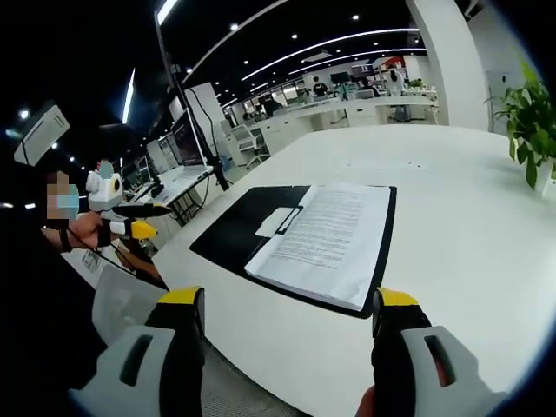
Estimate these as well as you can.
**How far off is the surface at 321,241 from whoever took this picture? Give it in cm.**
32.0 cm

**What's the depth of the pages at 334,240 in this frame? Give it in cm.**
31.3 cm

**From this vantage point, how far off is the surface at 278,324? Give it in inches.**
8.9 in

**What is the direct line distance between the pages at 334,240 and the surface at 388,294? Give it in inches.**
7.8 in

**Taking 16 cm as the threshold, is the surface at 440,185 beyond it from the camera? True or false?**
True

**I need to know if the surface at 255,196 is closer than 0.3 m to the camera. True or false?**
False

